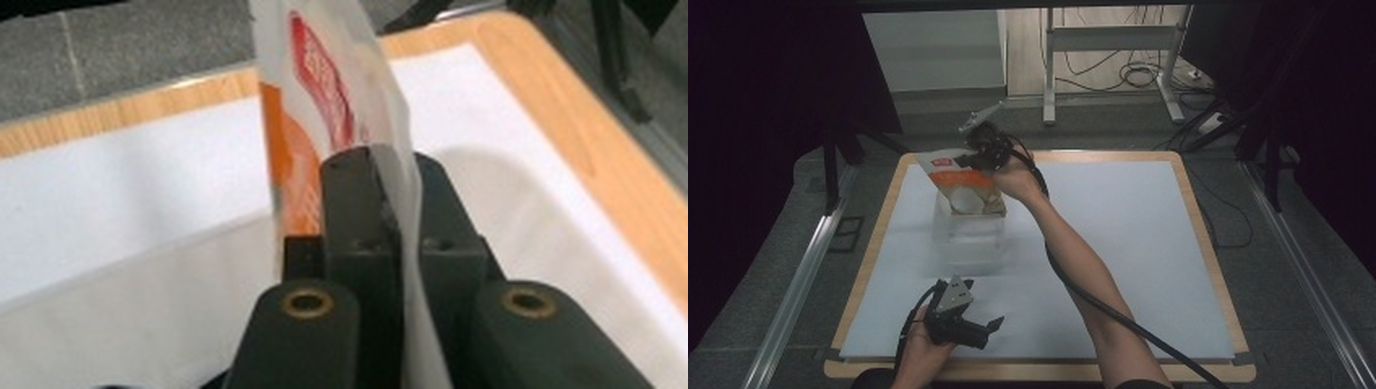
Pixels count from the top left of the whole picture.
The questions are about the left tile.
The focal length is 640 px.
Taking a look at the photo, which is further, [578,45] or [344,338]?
[578,45]

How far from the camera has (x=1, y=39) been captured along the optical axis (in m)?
1.198

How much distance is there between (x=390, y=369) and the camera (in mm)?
83

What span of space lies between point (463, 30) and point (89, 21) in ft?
3.381

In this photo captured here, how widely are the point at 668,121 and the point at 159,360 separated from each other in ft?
4.149

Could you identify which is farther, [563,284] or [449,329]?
[563,284]

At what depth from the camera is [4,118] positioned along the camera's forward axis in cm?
110.2

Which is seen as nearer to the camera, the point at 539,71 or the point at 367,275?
the point at 367,275

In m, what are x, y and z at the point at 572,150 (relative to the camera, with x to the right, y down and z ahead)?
(0.135, -0.026, 0.381)

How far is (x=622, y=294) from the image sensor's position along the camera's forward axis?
8.19 inches

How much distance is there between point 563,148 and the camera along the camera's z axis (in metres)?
0.381

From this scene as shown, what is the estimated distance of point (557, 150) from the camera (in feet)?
1.244

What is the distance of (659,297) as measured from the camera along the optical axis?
32.5 cm

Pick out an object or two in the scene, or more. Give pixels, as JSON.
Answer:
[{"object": "pouch", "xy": [325, 91]}]

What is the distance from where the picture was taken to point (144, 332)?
8.83 inches

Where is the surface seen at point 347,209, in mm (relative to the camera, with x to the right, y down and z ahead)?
(0, 2, 92)

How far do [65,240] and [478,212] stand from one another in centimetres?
19.6

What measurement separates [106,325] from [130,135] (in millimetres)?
159
